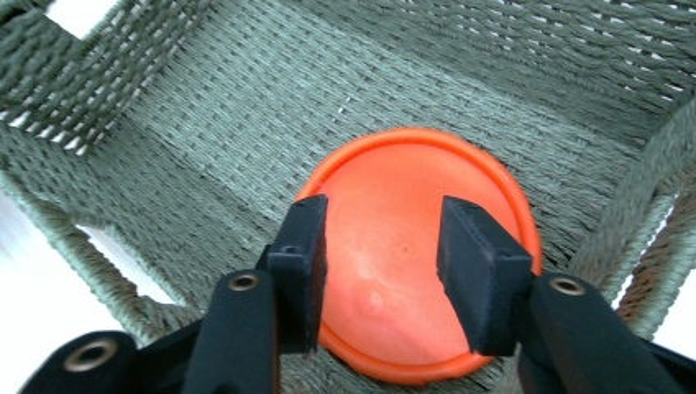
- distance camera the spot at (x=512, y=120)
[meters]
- Looks like 0.240 m.
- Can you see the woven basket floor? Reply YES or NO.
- YES
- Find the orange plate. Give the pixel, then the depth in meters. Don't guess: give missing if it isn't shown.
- (x=414, y=247), 0.220 m
